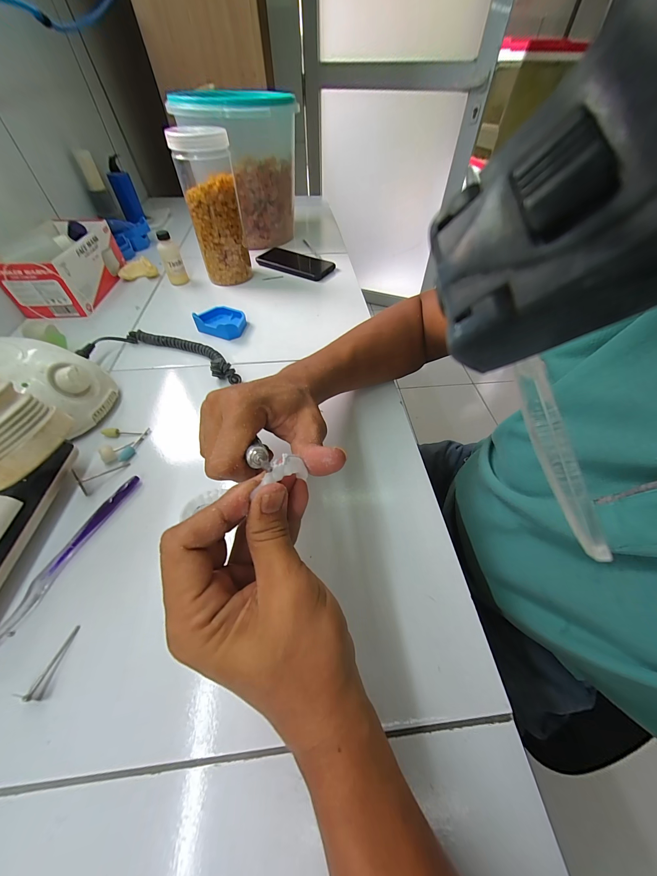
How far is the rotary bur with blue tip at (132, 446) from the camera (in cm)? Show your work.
Edge pixels: (150, 428), (119, 462)
Physical size across the view ≈ 5.3 cm
Size in the image = √((150 − 119)² + (462 − 428)²) = 46 px
Focal length ≈ 290 px
Depth = focal length × physical size ÷ size in the image = 290 × 5.3 ÷ 46 = 33.4 cm
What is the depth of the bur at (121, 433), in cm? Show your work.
Edge pixels: (100, 432), (148, 434)
Physical size across the view ≈ 5.6 cm
Size in the image = √((148 − 100)² + (434 − 432)²) = 48 px
Depth = focal length × physical size ÷ size in the image = 290 × 5.6 ÷ 48 = 33.8 cm
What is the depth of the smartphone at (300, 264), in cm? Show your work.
Edge pixels: (261, 254), (331, 273)
Physical size across the view ≈ 15.9 cm
Size in the image = √((331 − 261)² + (273 − 254)²) = 73 px
Depth = focal length × physical size ÷ size in the image = 290 × 15.9 ÷ 73 = 63.2 cm
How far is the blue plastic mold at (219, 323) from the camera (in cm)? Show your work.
Edge pixels: (192, 314), (245, 329)
Physical size across the view ≈ 9.0 cm
Size in the image = √((245 − 192)² + (329 − 314)²) = 55 px
Depth = focal length × physical size ÷ size in the image = 290 × 9.0 ÷ 55 = 47.5 cm
